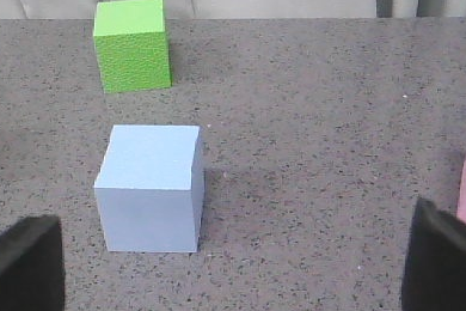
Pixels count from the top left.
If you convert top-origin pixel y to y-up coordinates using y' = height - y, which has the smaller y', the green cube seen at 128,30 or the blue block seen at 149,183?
the blue block

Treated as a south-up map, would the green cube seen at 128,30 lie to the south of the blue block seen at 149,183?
yes

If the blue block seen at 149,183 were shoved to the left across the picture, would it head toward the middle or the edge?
the edge

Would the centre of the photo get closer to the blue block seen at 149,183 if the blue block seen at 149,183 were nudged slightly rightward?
yes

